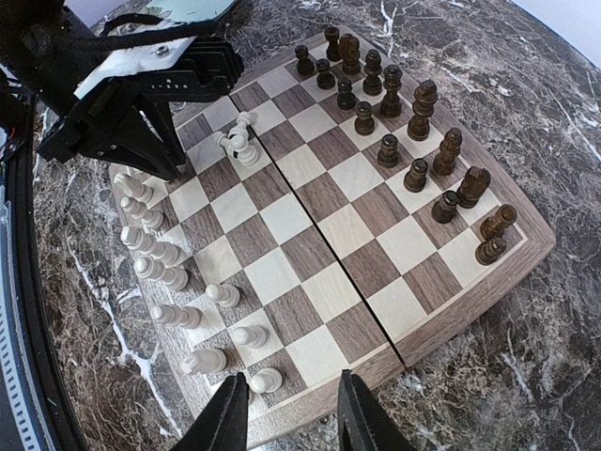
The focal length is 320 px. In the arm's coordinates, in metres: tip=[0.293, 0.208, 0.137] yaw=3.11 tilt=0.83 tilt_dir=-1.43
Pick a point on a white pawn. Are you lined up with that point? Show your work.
White pawn: pixel (223, 295)
Going straight down, the gripper lands at: (323, 367)
Error right in the image ≈ -0.063 m
Error up in the image ≈ 0.046 m
Image right, in the arm's axes = (cos(yaw), sin(yaw)) = (cos(3.11), sin(3.11)) = (-1.000, 0.032)
Image up, in the arm's axes = (-sin(yaw), cos(yaw)) = (-0.032, -1.000)
Move = error right × image right + error up × image up = -0.063 × (-1.000, 0.032) + 0.046 × (-0.032, -1.000) = (0.062, -0.048) m
Goal = tip + move = (0.293, 0.208) + (0.062, -0.048) = (0.355, 0.160) m
Distance to move = √(0.062² + (-0.048)²) = 0.078 m
Lined up (within 0.02 m)? 0.078 ≥ 0.02, so no
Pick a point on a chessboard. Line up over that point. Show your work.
Chessboard: pixel (339, 258)
Going straight down, the gripper lands at: (323, 367)
Error right in the image ≈ 0.012 m
Error up in the image ≈ 0.069 m
Image right, in the arm's axes = (cos(yaw), sin(yaw)) = (cos(3.11), sin(3.11)) = (-1.000, 0.032)
Image up, in the arm's axes = (-sin(yaw), cos(yaw)) = (-0.032, -1.000)
Move = error right × image right + error up × image up = 0.012 × (-1.000, 0.032) + 0.069 × (-0.032, -1.000) = (-0.014, -0.069) m
Goal = tip + move = (0.293, 0.208) + (-0.014, -0.069) = (0.279, 0.139) m
Distance to move = √((-0.014)² + (-0.069)²) = 0.070 m
Lined up already (within 0.02 m)? 0.070 ≥ 0.02, so no
